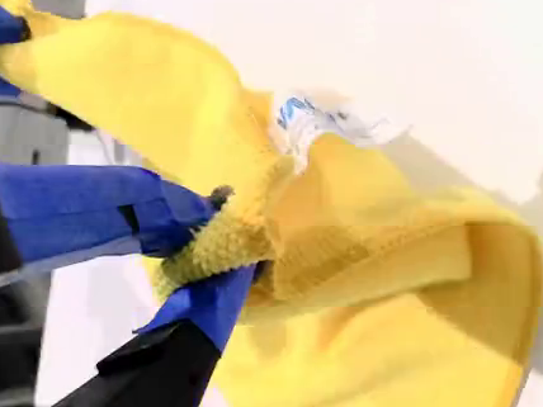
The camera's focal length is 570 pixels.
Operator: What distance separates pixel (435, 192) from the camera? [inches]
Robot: 8.7 in
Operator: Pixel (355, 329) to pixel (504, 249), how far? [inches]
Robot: 2.8 in
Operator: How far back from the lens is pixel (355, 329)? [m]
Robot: 0.234 m
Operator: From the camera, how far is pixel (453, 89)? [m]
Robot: 0.217 m
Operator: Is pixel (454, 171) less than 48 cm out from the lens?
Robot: Yes
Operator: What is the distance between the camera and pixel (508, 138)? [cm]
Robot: 19.9 cm
